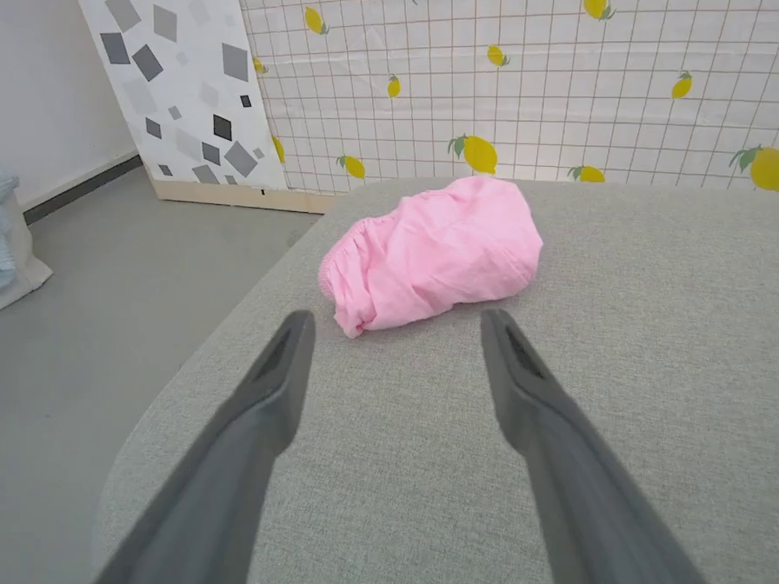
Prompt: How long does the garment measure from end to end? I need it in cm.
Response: 16.2 cm

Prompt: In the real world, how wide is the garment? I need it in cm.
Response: 9.4 cm

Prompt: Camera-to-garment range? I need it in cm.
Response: 29.5 cm

